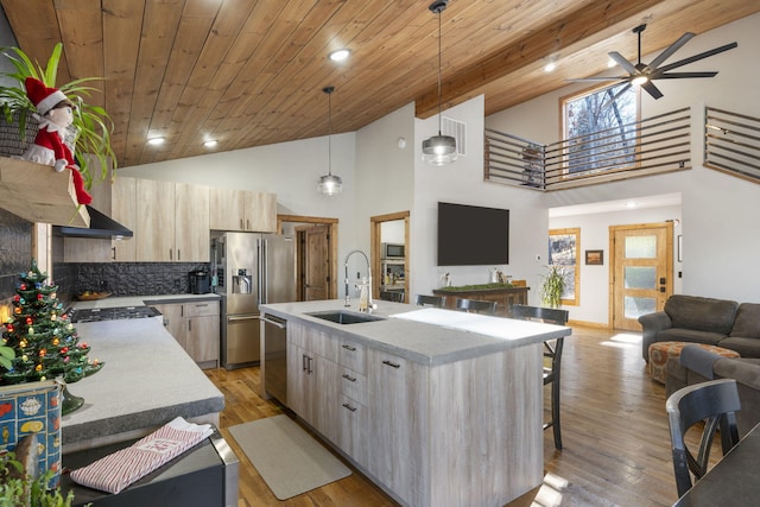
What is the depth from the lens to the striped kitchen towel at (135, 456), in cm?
109.3
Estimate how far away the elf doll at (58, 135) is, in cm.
94.8
